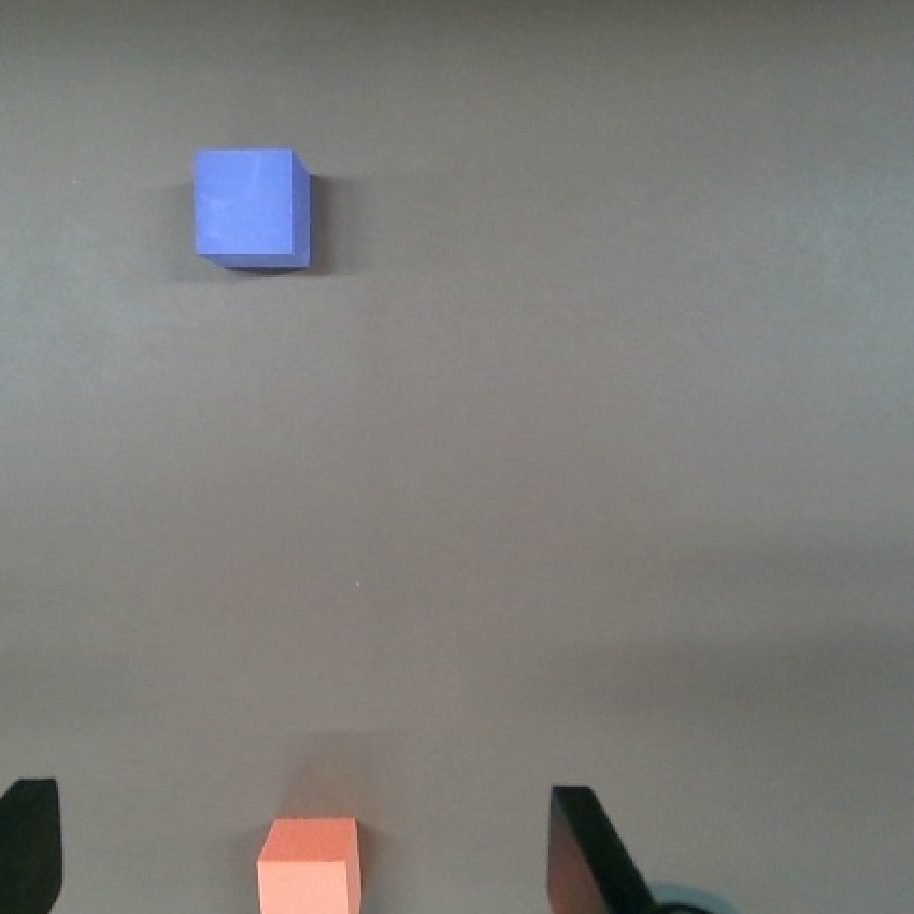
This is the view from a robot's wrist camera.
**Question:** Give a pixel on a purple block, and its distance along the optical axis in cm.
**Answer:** <250, 207>, 49.0cm

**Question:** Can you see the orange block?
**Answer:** yes

